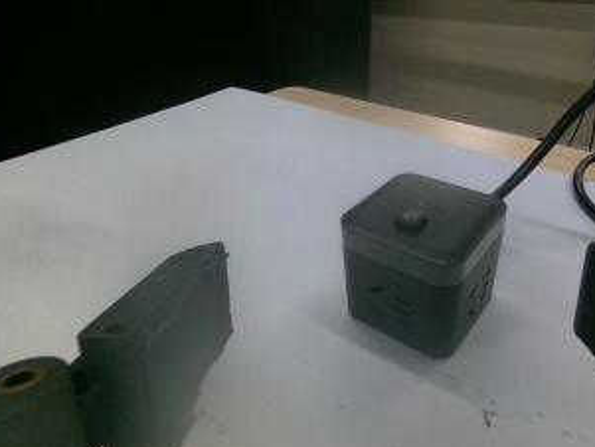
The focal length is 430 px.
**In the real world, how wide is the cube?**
7.5cm

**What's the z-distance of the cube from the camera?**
16.8cm

